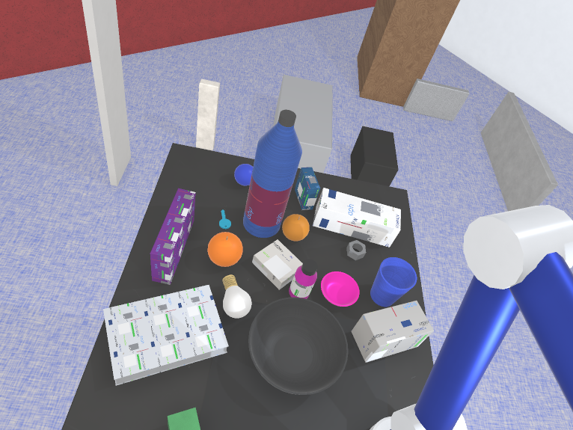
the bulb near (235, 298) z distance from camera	81.0 cm
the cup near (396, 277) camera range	93.4 cm
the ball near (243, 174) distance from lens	103.9 cm
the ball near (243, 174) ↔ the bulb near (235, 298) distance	34.1 cm
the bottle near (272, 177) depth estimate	84.0 cm
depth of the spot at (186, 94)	278.9 cm
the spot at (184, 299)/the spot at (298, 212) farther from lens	The spot at (298, 212)
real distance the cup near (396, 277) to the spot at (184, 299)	44.5 cm
